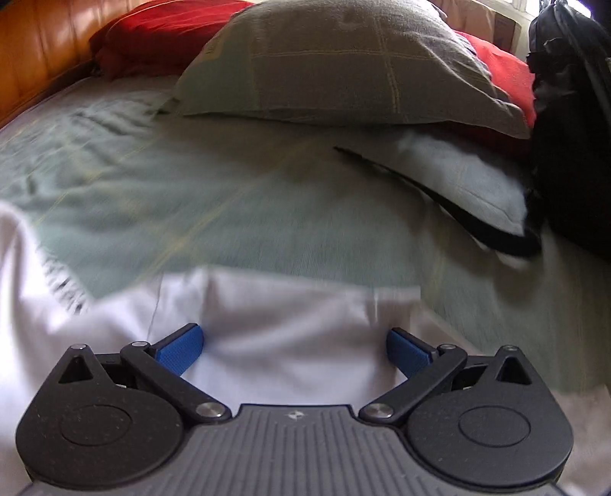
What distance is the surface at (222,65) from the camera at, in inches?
11.2

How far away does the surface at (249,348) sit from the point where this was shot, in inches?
5.2

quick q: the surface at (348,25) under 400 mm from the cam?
Yes.

